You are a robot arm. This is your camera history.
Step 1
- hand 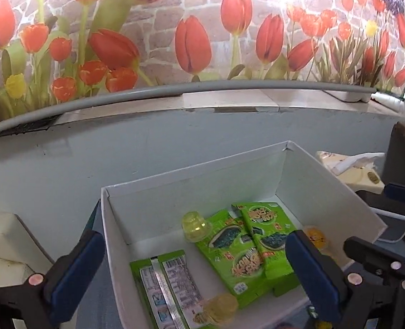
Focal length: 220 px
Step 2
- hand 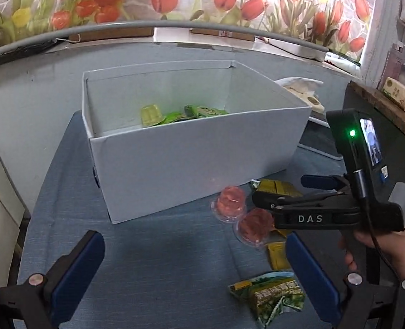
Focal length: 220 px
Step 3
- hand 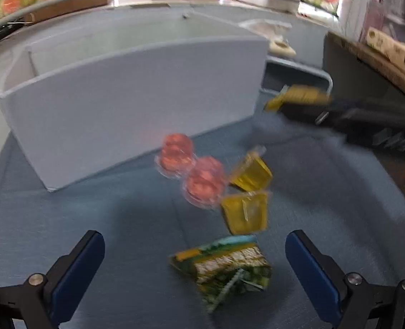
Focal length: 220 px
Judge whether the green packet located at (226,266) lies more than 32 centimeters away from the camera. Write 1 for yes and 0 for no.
0
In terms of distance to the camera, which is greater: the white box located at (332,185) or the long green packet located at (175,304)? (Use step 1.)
That would be the white box.
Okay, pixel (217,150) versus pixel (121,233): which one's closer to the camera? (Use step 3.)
Should be pixel (121,233).
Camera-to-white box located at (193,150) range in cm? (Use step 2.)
It's 21.9 centimeters away.
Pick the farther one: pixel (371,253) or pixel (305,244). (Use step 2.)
Pixel (371,253) is farther.
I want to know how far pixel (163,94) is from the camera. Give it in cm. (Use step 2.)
It's about 38.0 centimeters away.
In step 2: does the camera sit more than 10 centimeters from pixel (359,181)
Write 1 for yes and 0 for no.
1
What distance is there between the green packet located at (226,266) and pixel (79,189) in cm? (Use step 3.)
About 16.3 centimeters apart.
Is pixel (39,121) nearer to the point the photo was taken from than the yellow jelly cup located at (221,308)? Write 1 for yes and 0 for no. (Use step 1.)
0
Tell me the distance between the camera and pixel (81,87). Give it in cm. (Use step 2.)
47.6 centimeters.
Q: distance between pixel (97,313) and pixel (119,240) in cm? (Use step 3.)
~6.7 centimeters
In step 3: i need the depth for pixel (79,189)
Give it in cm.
About 20.0 centimeters.
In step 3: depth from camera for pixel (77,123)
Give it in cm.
Maybe 16.5 centimeters.
